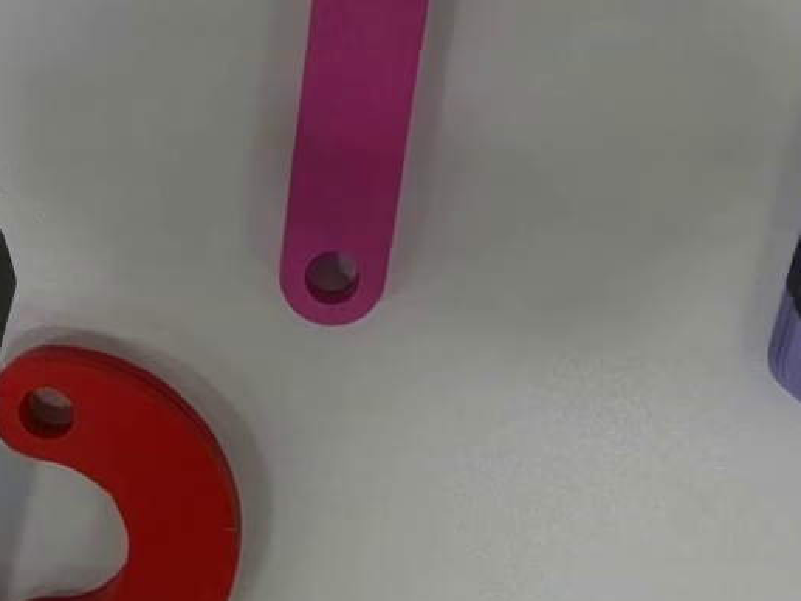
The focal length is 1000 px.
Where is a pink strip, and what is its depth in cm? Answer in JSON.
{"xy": [360, 230], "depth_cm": 16.5}
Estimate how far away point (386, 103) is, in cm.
16.0
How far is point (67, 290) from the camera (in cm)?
17.6
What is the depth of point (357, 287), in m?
0.170
